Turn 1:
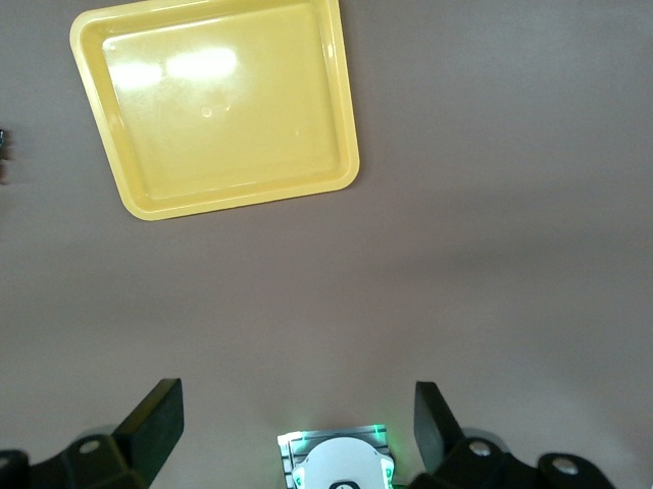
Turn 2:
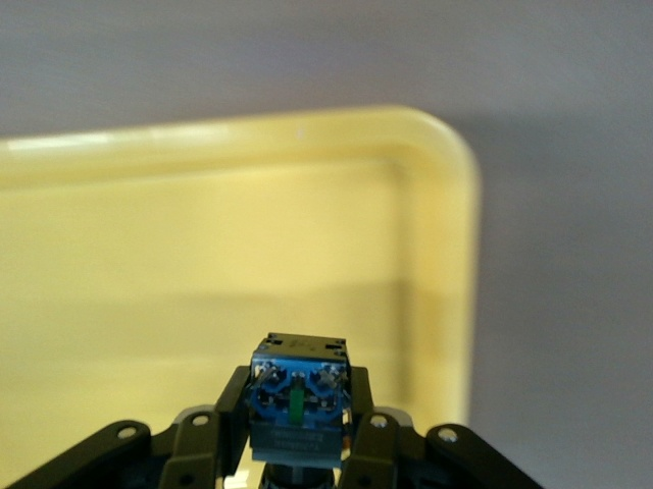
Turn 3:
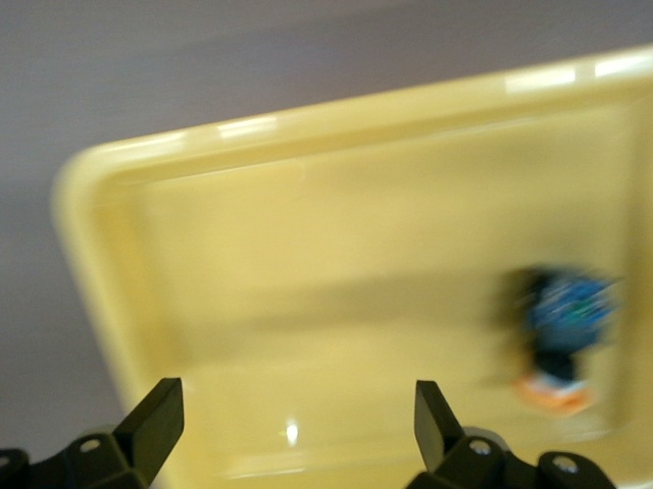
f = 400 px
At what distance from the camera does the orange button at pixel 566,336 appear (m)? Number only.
0.213

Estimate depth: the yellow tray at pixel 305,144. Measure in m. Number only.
0.203

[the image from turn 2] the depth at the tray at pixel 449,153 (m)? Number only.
0.179

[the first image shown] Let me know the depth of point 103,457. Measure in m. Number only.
0.101

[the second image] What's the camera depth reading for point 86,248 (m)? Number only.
0.206

